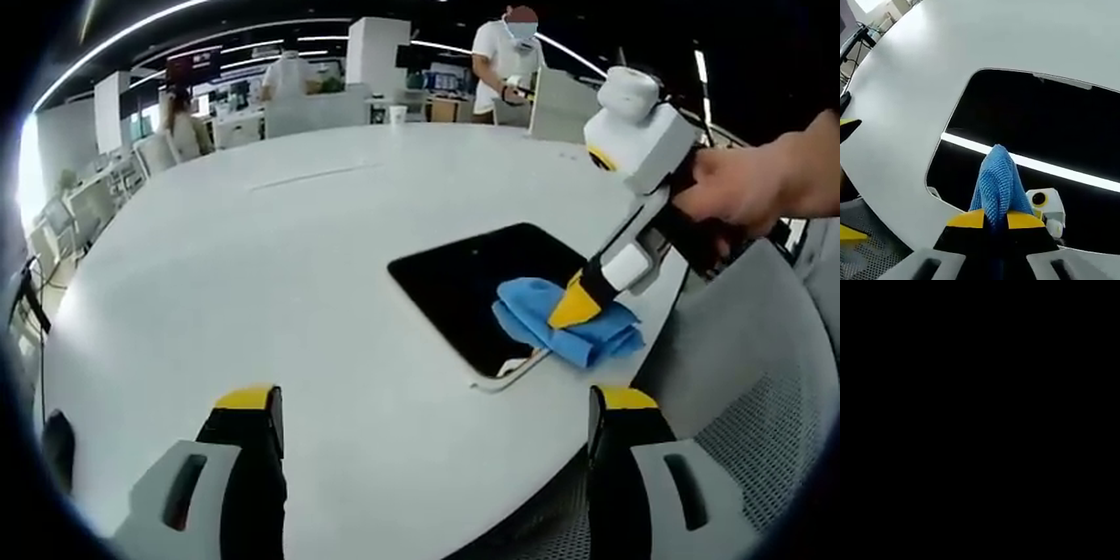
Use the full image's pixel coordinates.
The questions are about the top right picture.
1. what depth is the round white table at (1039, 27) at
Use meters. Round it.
0.20 m
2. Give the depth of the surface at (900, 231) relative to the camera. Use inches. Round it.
6 in
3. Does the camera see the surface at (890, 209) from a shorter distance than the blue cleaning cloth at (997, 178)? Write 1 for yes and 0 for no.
0
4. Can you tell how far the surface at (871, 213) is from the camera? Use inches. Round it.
7 in
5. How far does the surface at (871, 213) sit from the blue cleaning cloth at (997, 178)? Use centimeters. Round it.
21 cm
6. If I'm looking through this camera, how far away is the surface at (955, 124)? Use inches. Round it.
7 in
